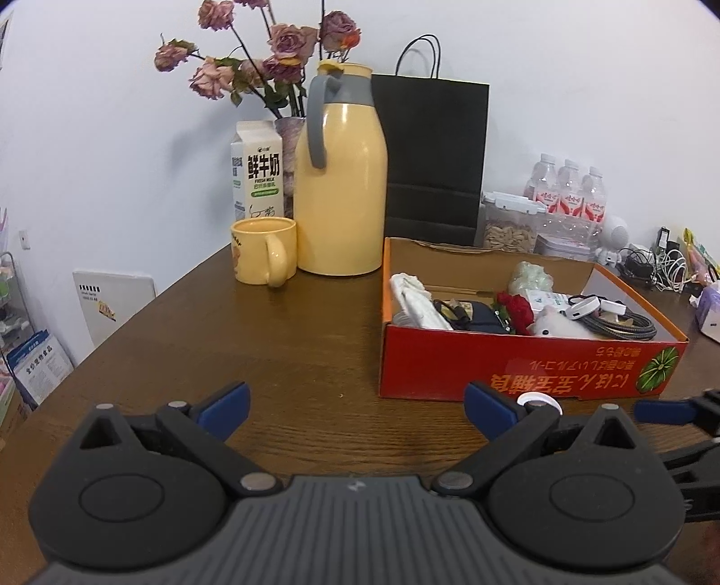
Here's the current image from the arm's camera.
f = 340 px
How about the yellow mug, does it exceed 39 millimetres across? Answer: Yes.
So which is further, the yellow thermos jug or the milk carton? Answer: The milk carton.
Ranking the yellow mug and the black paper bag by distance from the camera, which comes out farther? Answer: The black paper bag.
